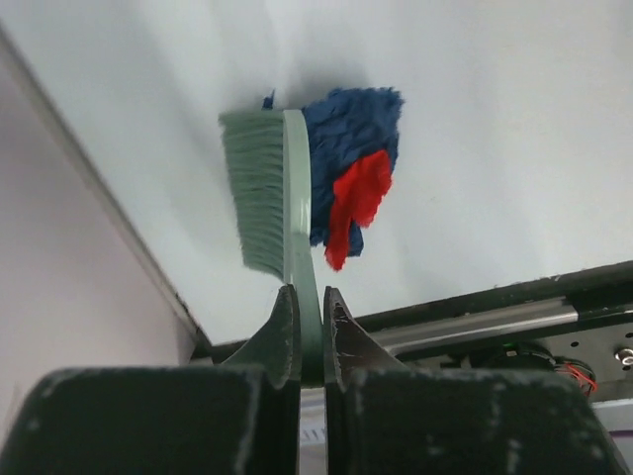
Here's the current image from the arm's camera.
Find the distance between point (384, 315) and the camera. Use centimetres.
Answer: 33.7 centimetres
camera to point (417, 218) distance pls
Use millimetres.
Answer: 278 millimetres
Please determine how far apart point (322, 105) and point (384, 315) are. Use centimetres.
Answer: 19.1 centimetres
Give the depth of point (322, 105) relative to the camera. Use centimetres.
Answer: 22.2 centimetres
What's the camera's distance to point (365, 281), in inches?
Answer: 12.3 inches
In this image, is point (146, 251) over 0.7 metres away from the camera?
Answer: No
